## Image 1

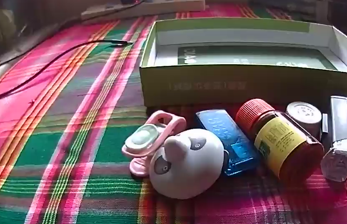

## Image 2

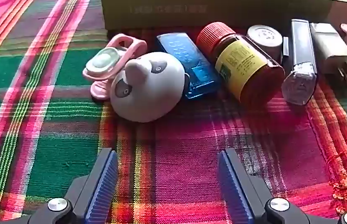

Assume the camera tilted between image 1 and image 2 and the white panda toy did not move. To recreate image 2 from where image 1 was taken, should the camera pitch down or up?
down
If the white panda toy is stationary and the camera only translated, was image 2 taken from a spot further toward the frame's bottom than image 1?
yes
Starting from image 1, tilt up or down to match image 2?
down
